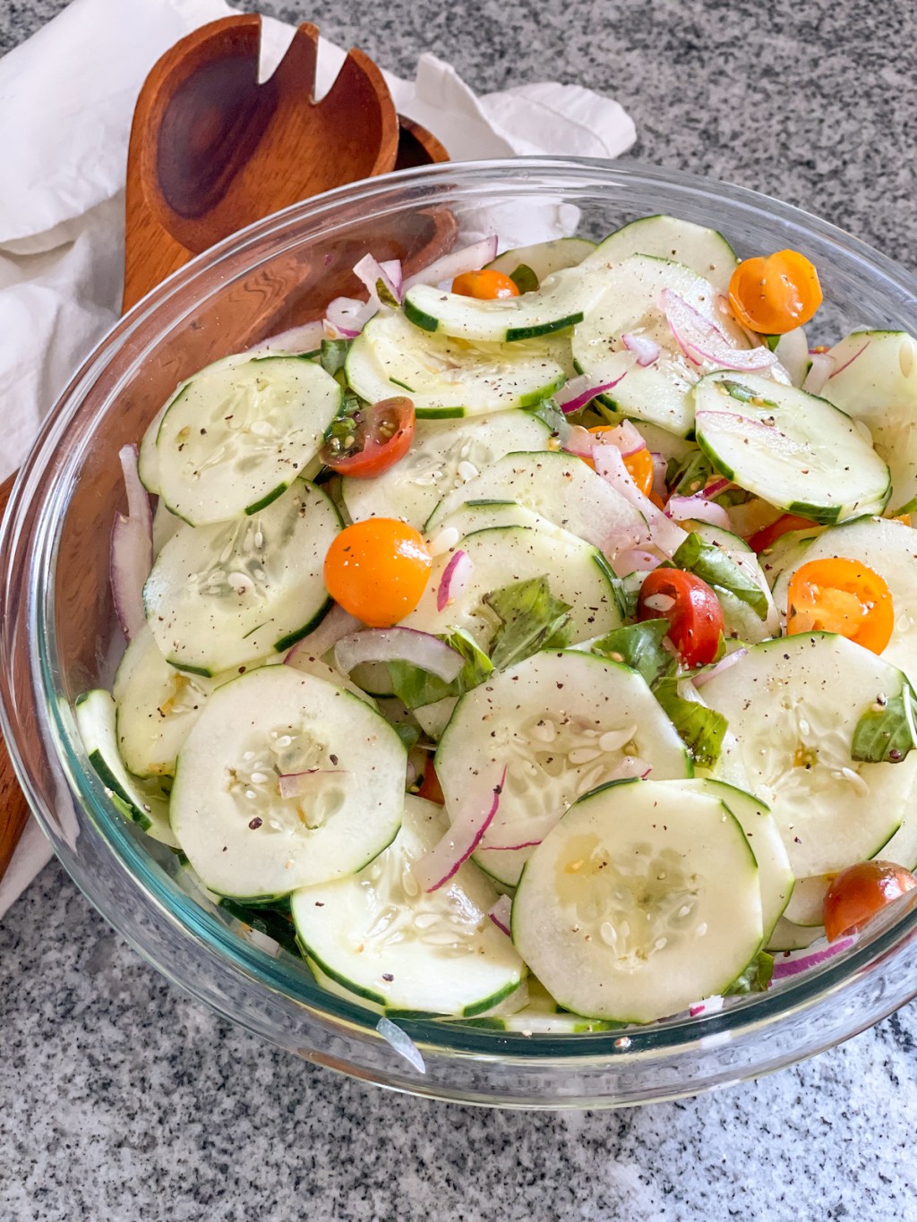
Query: Can I get the width of the sliced red onion at [131, 549]? Give it in mm.
Result: 9 millimeters
Query: Estimate the orange cherry tomato half at [378, 569]'s real width, not how big it looks in the image.
(1) 6 millimeters
(2) 43 millimeters
(3) 22 millimeters
(4) 11 millimeters
Result: (3)
Query: Would a 40 millimeters slot accommodate the green basil leaf at [527, 621] widthwise?
(1) No
(2) Yes
Result: (2)
Query: Roughly how long would you say the sliced cucumber with green skin at [552, 746] is?
(1) 46 millimeters
(2) 28 millimeters
Result: (1)
Query: Teleop here, how wide is the red cherry tomato half at [683, 612] so I can set the jaws?
(1) 22 millimeters
(2) 11 millimeters
Result: (1)
Query: Which one's further back, the red cherry tomato half at [683, 612] or the sliced red onion at [131, 549]?
(1) the red cherry tomato half
(2) the sliced red onion
Result: (2)
